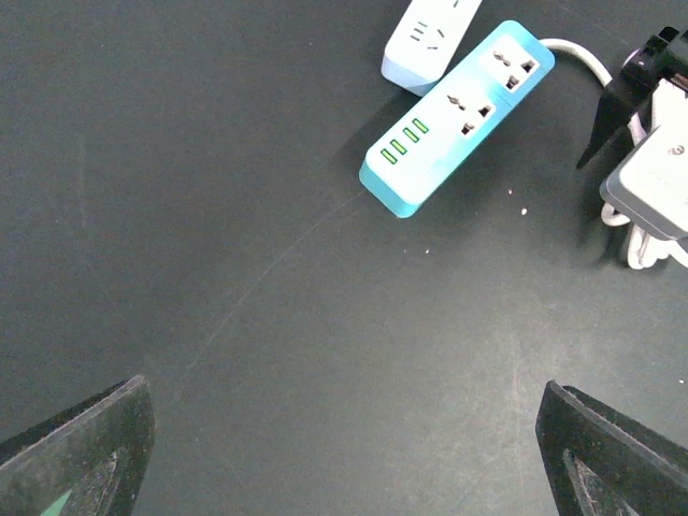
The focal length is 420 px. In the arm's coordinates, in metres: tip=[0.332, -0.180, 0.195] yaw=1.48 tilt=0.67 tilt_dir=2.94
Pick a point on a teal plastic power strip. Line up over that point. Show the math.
Teal plastic power strip: at (457, 113)
Where the gripper would land: (324, 373)
Offset right in the picture ≈ 0.085 m
Offset up in the picture ≈ 0.173 m
Picture right, in the arm's axes = (cos(yaw), sin(yaw)) = (cos(1.48), sin(1.48)) = (0.091, 0.996)
Picture up, in the arm's axes = (-sin(yaw), cos(yaw)) = (-0.996, 0.091)
Move = offset right × picture right + offset up × picture up = 0.085 × (0.091, 0.996) + 0.173 × (-0.996, 0.091) = (-0.165, 0.100) m
Target = tip + move = (0.332, -0.180) + (-0.165, 0.100) = (0.167, -0.080) m
Distance to move = √((-0.165)² + 0.100²) = 0.193 m
Lined up before the move (within 0.02 m)? 0.193 ≥ 0.02, so no
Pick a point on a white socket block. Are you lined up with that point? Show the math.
White socket block: at (430, 37)
Where the gripper would land: (324, 373)
Offset right in the picture ≈ 0.068 m
Offset up in the picture ≈ 0.231 m
Picture right, in the arm's axes = (cos(yaw), sin(yaw)) = (cos(1.48), sin(1.48)) = (0.091, 0.996)
Picture up, in the arm's axes = (-sin(yaw), cos(yaw)) = (-0.996, 0.091)
Move = offset right × picture right + offset up × picture up = 0.068 × (0.091, 0.996) + 0.231 × (-0.996, 0.091) = (-0.224, 0.089) m
Target = tip + move = (0.332, -0.180) + (-0.224, 0.089) = (0.108, -0.091) m
Distance to move = √((-0.224)² + 0.089²) = 0.241 m
Lined up (within 0.02 m)? 0.241 ≥ 0.02, so no
